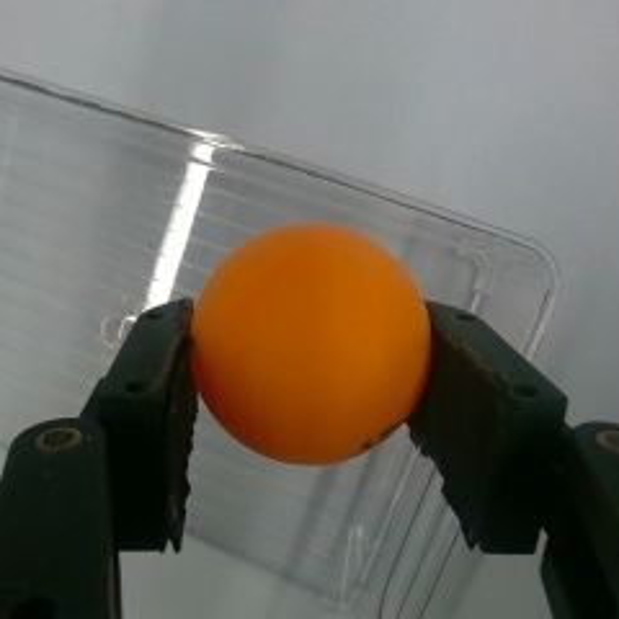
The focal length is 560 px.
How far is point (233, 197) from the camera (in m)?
0.221
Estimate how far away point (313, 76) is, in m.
0.211
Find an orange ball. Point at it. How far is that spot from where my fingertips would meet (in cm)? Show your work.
Where the fingertips would meet: at (303, 347), depth ≈ 11.4 cm
Orange ball: at (310, 328), depth ≈ 7.4 cm
Forward = object depth - fingertip depth = 7.4 - 11.4 = -4.0 cm
Right of the fingertips ≈ -0.2 cm
Down from the fingertips ≈ -0.5 cm
Straight-line distance = √(forward² + right² + down²) = √((-4.0)² + (-0.2)² + (-0.5)²) = 4.0 cm
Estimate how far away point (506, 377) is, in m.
0.068
